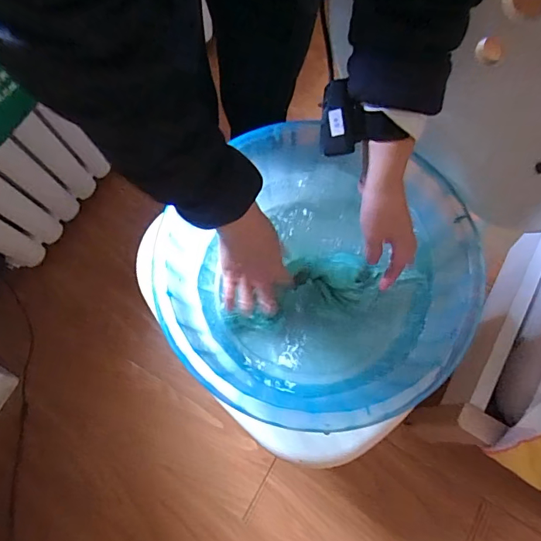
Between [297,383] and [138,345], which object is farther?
[138,345]

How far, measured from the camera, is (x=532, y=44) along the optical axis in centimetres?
39.1

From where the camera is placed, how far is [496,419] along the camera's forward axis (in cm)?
65.2

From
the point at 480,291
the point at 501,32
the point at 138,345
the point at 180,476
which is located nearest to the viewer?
the point at 501,32

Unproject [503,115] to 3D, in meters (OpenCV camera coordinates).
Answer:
(0.229, -0.152, 0.431)

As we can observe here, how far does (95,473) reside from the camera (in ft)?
3.080

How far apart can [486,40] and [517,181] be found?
13.8 centimetres

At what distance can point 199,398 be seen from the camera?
0.985 m

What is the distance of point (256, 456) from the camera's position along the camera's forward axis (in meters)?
0.934

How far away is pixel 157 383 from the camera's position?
1.002 meters

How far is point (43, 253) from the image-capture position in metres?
1.068

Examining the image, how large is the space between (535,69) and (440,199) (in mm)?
152

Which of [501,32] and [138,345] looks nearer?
[501,32]

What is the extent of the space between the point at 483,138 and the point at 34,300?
3.267 feet

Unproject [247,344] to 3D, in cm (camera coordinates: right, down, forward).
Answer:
(-2.8, 9.2, 54.2)

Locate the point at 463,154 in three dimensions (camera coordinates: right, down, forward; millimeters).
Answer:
(207, -124, 470)

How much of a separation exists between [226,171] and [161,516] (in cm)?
82.0

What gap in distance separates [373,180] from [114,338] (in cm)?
82.0

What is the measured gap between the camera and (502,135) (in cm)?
43.8

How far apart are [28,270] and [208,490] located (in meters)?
0.658

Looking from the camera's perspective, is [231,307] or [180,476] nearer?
[231,307]

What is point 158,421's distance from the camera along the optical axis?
0.978 metres

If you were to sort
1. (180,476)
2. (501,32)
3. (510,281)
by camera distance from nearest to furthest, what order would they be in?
1. (501,32)
2. (510,281)
3. (180,476)
